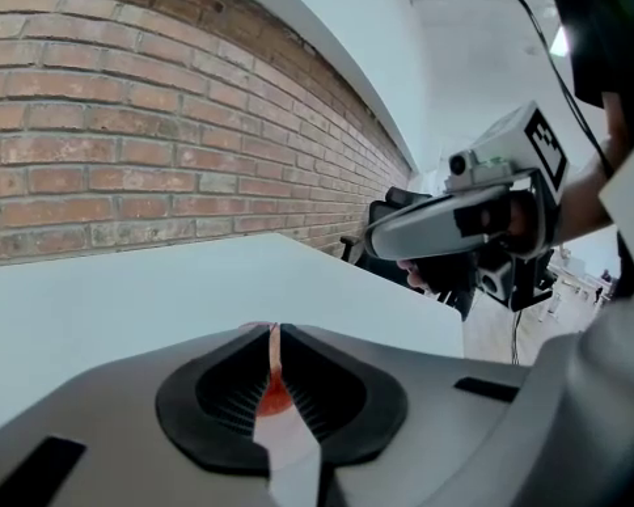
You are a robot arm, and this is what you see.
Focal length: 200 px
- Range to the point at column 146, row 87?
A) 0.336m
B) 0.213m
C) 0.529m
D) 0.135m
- B)
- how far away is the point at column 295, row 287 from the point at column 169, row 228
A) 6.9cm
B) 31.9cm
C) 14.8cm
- B)
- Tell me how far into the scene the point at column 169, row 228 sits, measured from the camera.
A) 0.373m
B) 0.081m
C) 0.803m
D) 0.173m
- A)
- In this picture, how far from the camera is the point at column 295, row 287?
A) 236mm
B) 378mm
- B)
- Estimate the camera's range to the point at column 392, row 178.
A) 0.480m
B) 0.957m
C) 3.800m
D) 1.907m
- D)
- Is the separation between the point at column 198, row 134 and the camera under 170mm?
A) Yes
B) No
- B)
